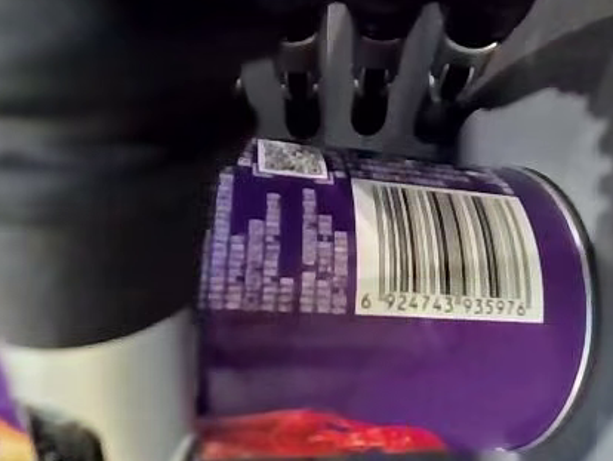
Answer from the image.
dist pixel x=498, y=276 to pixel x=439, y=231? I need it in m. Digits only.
0.017
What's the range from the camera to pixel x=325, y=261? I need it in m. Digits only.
0.092
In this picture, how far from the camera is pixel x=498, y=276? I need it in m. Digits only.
0.102
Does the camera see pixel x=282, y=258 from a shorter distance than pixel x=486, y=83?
yes
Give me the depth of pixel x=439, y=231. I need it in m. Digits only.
0.101
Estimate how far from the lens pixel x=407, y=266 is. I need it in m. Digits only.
0.097
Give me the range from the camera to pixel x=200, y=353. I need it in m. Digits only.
0.089
